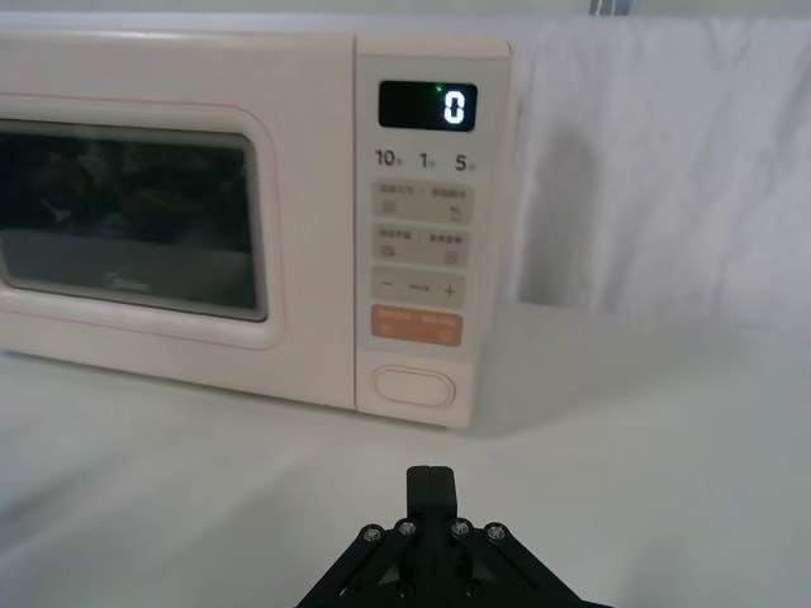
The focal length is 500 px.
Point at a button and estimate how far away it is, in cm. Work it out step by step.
Pixel: (403, 385)
Endpoints: (373, 381), (454, 392)
Span in the image = √((454 − 373)² + (392 − 381)²) = 82 px
Physical span ≈ 5.5 cm
Depth = focal length × physical span ÷ span in the image = 500 × 5.5 ÷ 82 = 33.5 cm
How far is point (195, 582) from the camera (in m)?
0.25
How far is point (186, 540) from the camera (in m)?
0.27
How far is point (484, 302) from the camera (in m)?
0.31
